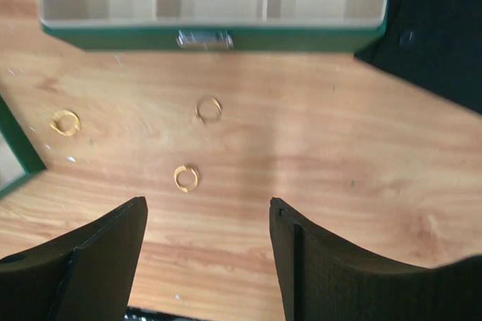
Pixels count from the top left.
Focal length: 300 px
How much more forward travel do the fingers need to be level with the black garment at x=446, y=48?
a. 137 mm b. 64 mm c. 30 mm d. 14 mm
a. 137 mm
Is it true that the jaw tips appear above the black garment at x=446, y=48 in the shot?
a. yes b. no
b. no
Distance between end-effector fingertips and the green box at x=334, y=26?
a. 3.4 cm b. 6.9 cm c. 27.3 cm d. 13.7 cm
d. 13.7 cm
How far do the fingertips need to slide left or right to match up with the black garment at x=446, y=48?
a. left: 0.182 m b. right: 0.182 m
b. right: 0.182 m
